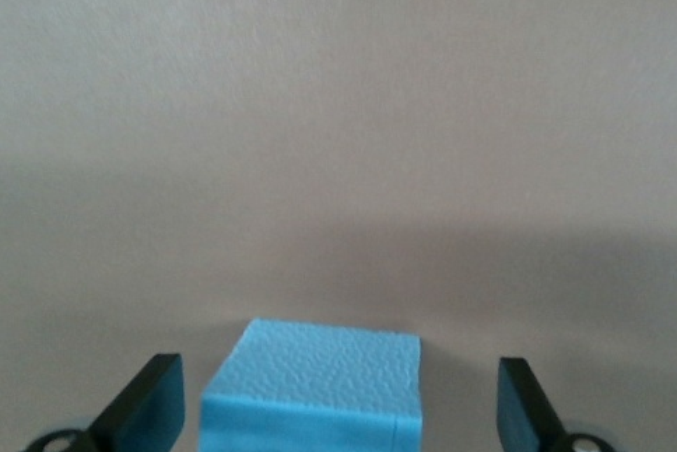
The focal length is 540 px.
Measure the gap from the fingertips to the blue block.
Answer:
0.027 m.
